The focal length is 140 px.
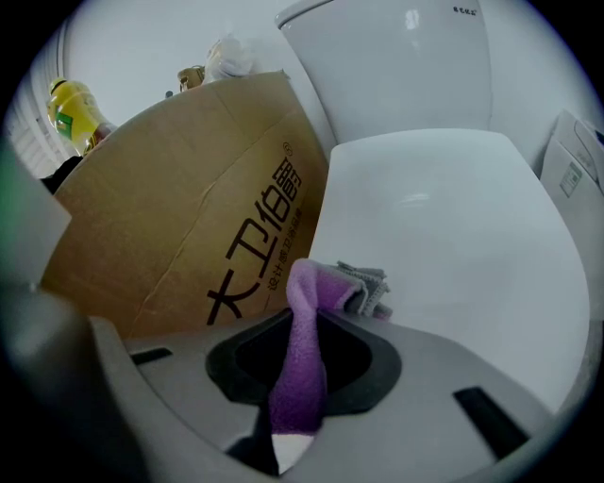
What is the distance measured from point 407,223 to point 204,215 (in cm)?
23.8

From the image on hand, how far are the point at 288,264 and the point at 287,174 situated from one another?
0.195 metres

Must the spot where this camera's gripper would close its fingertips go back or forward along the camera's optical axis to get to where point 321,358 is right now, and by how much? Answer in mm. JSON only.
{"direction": "back", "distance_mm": 22}

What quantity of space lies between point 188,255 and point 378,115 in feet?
1.241

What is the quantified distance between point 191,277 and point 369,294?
191 mm

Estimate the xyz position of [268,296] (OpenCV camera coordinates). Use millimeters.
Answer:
(-63, 99, 238)

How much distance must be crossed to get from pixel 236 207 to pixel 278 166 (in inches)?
5.44

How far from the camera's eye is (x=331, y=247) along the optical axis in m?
0.164

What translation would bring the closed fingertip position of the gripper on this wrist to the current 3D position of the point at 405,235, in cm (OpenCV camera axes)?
(11.2, -5.9, 2.4)

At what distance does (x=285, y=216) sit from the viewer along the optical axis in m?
0.286

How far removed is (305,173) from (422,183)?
0.281 m

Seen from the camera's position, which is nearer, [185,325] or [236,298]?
[185,325]

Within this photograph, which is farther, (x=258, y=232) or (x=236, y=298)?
(x=258, y=232)

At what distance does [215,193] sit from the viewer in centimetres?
16.7

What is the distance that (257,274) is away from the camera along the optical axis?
223 mm

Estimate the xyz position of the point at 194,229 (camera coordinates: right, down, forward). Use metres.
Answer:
(-0.131, -0.013, 0.146)

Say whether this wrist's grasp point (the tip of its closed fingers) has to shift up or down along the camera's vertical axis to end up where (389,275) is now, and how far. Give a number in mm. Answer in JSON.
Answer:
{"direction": "up", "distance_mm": 19}

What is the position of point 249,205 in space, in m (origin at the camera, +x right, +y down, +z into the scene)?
(-0.087, -0.057, 0.216)

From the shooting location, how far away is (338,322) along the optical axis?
0.251 ft

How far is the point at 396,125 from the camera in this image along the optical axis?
201mm

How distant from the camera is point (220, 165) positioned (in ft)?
0.552

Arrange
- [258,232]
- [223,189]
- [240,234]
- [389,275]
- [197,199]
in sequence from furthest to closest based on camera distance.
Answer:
[258,232] → [240,234] → [223,189] → [197,199] → [389,275]

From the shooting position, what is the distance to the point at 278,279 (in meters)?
0.262

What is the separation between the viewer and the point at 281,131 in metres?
0.279

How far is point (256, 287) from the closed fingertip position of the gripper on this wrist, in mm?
134

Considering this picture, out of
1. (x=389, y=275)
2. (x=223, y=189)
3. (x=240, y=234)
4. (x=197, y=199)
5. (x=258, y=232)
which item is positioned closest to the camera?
(x=389, y=275)

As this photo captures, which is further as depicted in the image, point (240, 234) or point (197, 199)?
point (240, 234)
